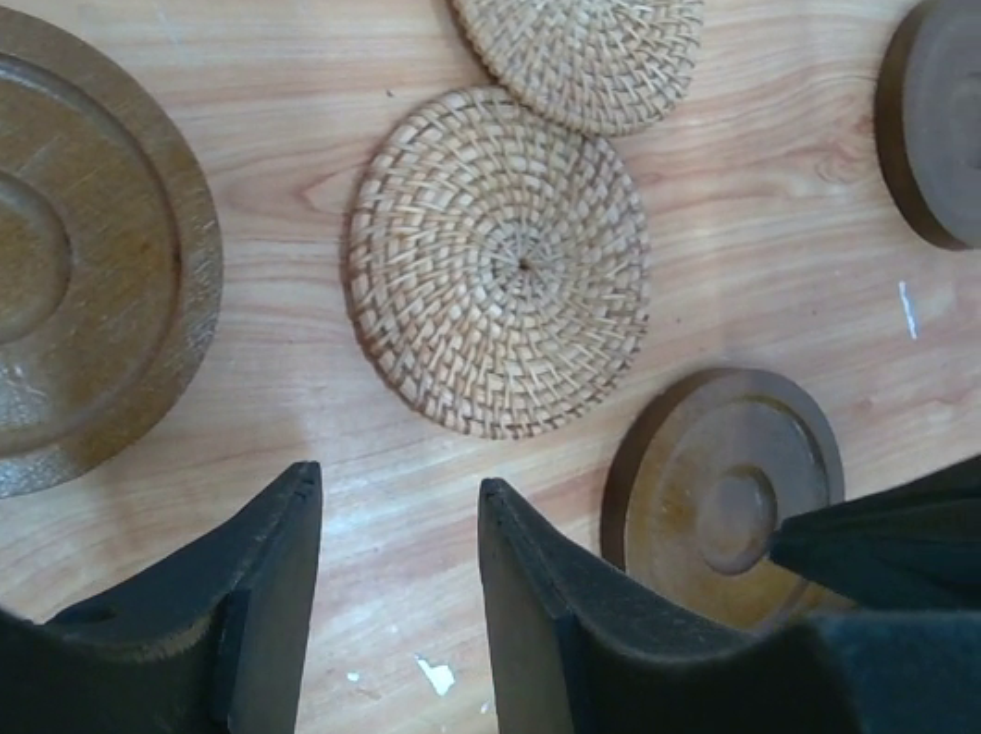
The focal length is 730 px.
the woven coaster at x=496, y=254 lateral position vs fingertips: 28 mm to the right.
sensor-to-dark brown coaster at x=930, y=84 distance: 289 mm.
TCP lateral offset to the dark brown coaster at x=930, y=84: 211 mm to the right.
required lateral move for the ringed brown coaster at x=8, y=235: Left.
